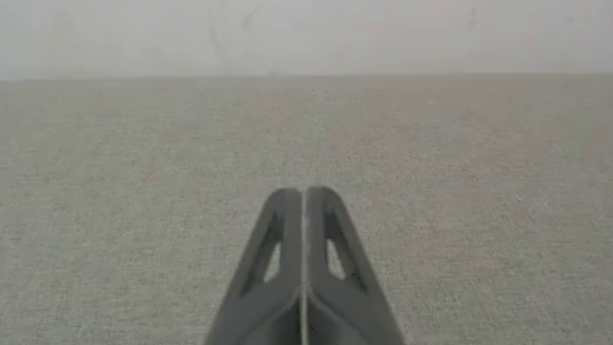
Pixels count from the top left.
[request] Tell me which of the spot at (148, 205) and the spot at (298, 42) sits nearer to the lens. Answer in a sentence.
[reply] The spot at (148, 205) is in front.
[request] Farther one, the spot at (45, 312) or the spot at (318, 137)? Tell me briefly.
[reply] the spot at (318, 137)
[request] Between the spot at (318, 137) and the spot at (364, 46), what's the distance? (in centimetres) A rough figure will do. Tell me briefly.
[reply] About 27 cm apart.
[request] Estimate the camera's range to the spot at (559, 119). (in centimetres) A rough figure will do. Answer in a sentence.
[reply] Its depth is about 37 cm.
[request] What is the Euclidean distance between the spot at (148, 205) and the spot at (298, 42)? (in centimetres) A rough figure will do. Tell me briefly.
[reply] Just about 32 cm.
[request] Compute the depth of the spot at (364, 46) in camera coordinates. (in centimetres) A rough figure will do. Tell me briefly.
[reply] Somewhere near 59 cm.
